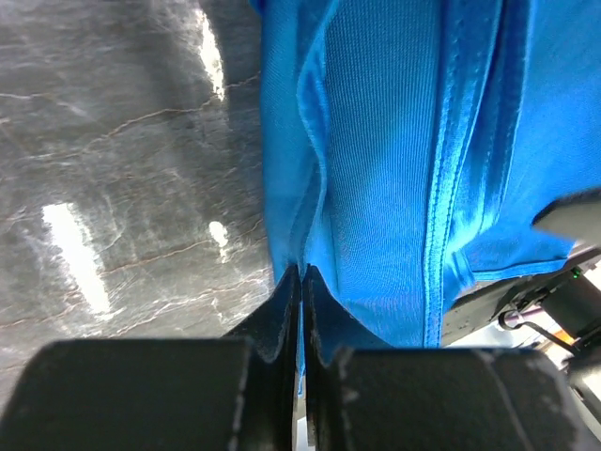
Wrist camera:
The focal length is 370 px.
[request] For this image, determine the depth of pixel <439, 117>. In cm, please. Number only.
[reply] 12.4
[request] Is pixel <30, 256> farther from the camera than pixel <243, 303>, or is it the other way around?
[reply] pixel <243, 303>
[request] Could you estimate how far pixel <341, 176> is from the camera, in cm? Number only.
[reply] 13.0
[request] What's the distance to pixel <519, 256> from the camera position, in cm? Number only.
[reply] 25.8
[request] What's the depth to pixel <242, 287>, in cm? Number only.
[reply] 16.0
